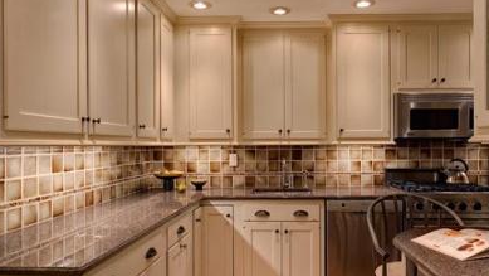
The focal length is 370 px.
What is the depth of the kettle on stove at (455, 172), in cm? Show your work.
Edges: (457, 158), (457, 183)
Physical span ≈ 23.2 cm
Span in pixels = 183 - 158 = 25 px
Depth = focal length * physical span / span in pixels = 370 * 23.2 / 25 = 343.4 cm
